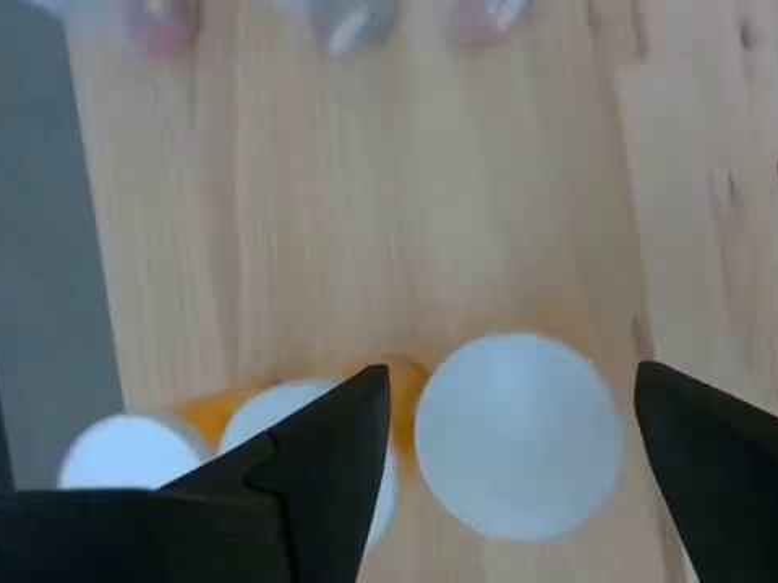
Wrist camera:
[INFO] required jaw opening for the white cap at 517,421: 4.4 cm
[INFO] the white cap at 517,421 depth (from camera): 11.2 cm
